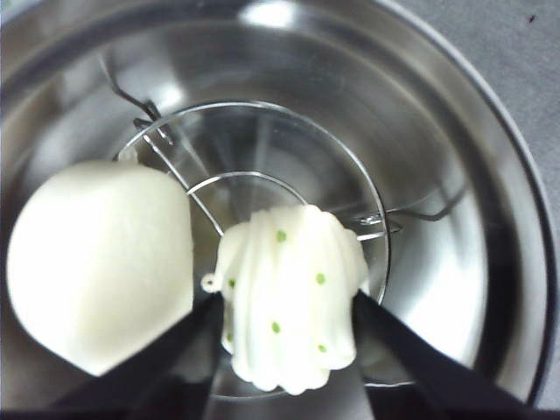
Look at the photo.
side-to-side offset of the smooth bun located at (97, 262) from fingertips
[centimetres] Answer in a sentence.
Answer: Laterally, the smooth bun located at (97, 262) lies away from the gripper tips by 5.2 cm to the left.
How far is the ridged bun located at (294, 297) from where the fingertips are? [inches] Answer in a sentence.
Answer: From the end effector fingertips to the ridged bun located at (294, 297) it is 0.6 in.
